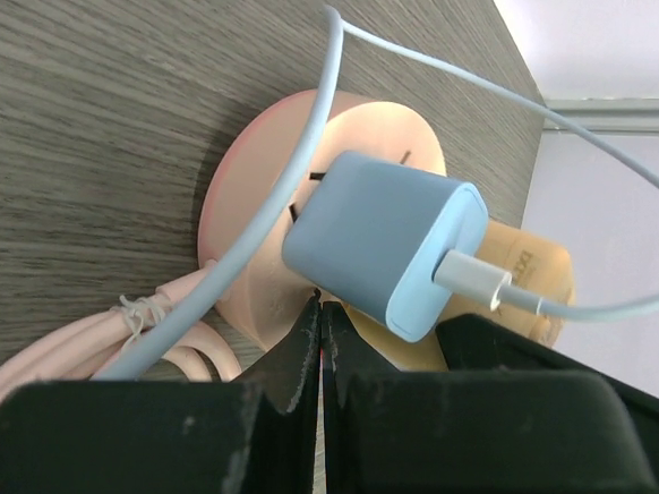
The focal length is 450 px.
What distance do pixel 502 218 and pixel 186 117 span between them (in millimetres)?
339

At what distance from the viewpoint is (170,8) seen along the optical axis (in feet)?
0.412

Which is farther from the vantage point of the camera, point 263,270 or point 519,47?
point 519,47

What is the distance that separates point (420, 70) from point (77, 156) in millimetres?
188

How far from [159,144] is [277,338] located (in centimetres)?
6.8

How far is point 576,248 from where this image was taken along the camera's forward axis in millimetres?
480

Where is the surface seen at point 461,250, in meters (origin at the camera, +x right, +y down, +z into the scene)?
(0.035, 0.001, 0.119)

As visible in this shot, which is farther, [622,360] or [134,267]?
[622,360]

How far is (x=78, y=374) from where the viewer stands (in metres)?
0.117

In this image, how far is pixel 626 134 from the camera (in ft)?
1.521

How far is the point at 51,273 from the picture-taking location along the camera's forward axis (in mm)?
113

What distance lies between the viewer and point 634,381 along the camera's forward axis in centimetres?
43.6

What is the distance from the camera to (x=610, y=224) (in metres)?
0.465

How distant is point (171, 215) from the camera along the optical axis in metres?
0.137

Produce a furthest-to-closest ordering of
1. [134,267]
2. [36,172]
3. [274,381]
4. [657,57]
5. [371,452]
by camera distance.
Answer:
1. [657,57]
2. [134,267]
3. [36,172]
4. [274,381]
5. [371,452]

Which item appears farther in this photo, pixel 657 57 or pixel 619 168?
pixel 619 168

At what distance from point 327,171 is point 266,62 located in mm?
55

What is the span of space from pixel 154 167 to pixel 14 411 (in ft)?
0.354

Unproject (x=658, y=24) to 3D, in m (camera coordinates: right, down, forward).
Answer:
(0.235, -0.159, 0.316)

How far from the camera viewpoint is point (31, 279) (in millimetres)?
109

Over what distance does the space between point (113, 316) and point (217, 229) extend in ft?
0.124

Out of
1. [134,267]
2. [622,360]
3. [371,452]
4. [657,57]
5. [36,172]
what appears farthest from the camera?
[622,360]

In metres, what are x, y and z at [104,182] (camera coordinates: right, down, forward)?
(-0.060, -0.017, 0.119)
